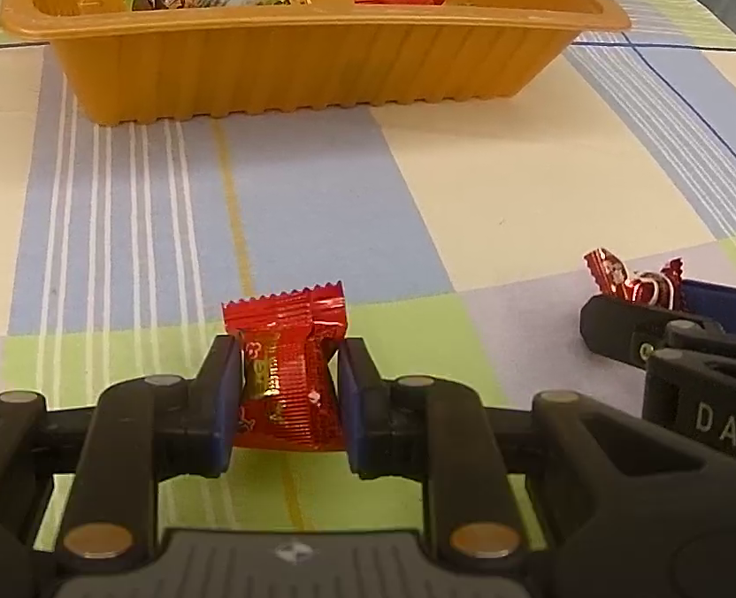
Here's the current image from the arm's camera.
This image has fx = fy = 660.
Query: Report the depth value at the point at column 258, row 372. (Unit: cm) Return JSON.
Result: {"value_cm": 15.0}
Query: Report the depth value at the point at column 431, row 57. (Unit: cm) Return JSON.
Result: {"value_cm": 26.7}
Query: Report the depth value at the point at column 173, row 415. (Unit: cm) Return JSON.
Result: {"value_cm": 9.8}
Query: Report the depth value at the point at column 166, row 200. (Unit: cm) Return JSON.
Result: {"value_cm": 22.9}
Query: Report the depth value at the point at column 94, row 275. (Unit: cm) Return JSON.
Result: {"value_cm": 20.1}
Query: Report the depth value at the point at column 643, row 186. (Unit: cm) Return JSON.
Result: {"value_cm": 29.8}
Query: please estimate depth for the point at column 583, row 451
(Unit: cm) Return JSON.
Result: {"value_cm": 8.3}
